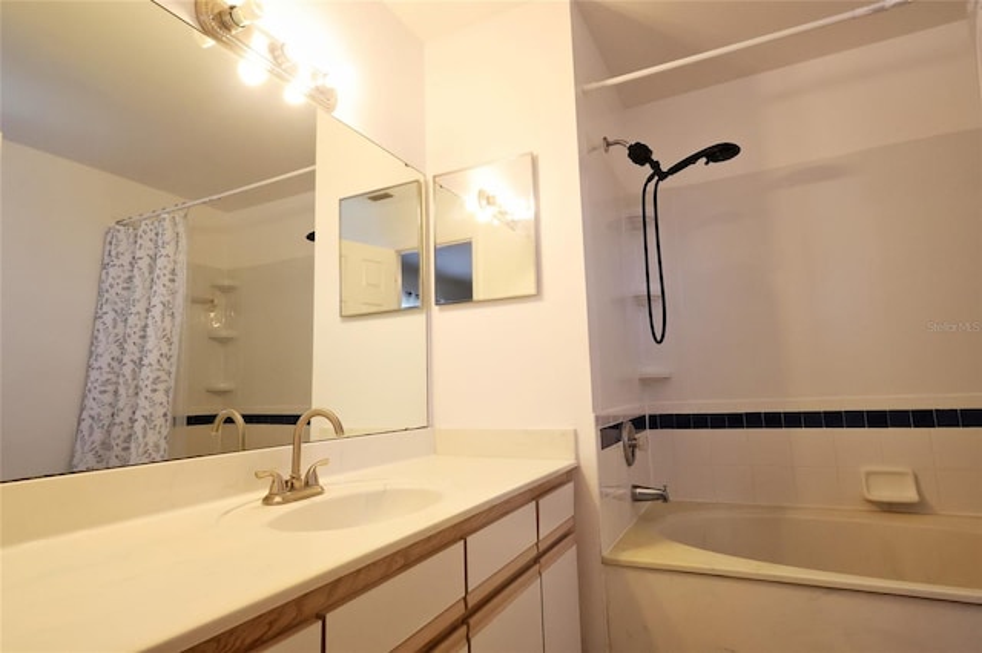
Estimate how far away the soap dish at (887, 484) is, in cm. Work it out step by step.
Edges: (862, 486), (917, 486)
True size: about 21.7 cm
Size in the image = 917 - 862 = 55 px
Focal length: about 500 px
Depth = focal length * true size / size in the image = 500 * 21.7 / 55 = 197.3 cm
